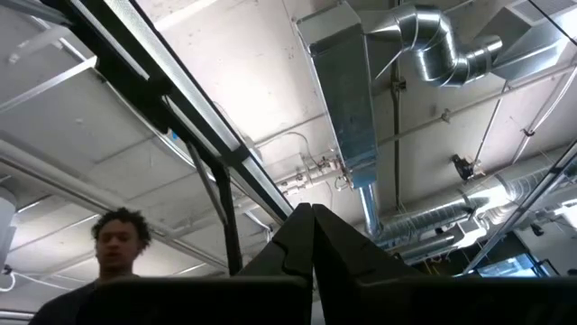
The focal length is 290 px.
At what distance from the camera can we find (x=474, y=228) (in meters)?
3.95

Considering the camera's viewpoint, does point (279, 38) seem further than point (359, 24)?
Yes

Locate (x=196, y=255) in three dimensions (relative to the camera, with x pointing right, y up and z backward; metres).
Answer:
(-1.115, -1.136, -3.639)

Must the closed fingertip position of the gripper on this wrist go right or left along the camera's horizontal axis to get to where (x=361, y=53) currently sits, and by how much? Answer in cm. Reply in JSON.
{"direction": "right", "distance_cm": 44.1}

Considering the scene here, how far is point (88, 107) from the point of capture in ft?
6.53

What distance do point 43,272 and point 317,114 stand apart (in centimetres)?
365.1

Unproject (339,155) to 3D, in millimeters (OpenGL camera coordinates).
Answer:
(505, 77, -2791)

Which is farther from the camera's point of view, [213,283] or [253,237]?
[253,237]

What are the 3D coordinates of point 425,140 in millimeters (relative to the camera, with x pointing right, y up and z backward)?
(1400, 236, -2941)

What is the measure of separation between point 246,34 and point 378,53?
32.64 inches

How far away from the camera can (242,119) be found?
2260mm

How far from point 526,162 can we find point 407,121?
1.92 m

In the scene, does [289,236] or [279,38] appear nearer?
[289,236]

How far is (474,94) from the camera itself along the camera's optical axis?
2.58 metres

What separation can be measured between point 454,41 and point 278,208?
1664 millimetres

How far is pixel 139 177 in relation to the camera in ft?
8.50

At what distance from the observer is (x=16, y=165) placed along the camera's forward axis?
6.995 ft

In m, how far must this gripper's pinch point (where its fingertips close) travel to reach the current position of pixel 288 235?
0.03

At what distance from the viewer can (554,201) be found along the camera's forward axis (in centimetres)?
352.2

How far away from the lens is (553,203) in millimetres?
3538

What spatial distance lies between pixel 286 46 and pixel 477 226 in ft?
12.06

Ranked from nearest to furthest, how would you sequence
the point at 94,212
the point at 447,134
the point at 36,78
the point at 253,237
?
the point at 36,78, the point at 94,212, the point at 447,134, the point at 253,237

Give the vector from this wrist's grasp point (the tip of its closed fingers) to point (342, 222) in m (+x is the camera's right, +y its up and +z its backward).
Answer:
(0.006, 0.001, 0.022)

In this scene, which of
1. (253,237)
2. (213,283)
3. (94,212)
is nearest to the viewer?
(213,283)

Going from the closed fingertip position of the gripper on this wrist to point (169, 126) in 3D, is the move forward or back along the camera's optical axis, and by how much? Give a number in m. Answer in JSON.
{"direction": "forward", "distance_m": 0.737}

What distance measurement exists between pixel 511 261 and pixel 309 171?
3.68m

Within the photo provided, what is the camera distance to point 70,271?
11.369ft
